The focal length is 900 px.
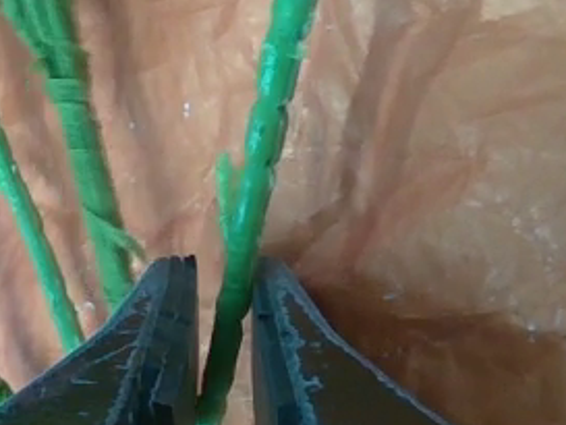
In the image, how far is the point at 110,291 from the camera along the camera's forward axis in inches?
6.62

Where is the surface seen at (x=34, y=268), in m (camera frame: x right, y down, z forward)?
(-0.054, 0.012, 0.192)

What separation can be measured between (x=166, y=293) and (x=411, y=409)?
0.04m

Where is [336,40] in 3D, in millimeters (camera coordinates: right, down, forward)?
(8, -26, 134)

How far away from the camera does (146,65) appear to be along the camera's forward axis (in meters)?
0.16

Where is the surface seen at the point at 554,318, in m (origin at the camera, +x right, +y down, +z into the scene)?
(0.033, 0.013, 0.111)

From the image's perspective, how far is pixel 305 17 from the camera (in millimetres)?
122

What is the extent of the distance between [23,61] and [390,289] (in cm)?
10.3

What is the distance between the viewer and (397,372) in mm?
128

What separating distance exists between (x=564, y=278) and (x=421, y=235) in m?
0.02

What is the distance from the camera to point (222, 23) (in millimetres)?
150

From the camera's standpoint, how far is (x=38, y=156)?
18.9 cm

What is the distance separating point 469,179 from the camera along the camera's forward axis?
11.9 centimetres

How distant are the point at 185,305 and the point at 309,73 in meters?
0.04

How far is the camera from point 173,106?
0.522 feet

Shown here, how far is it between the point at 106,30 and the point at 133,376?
94 millimetres

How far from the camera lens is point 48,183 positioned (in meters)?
0.19
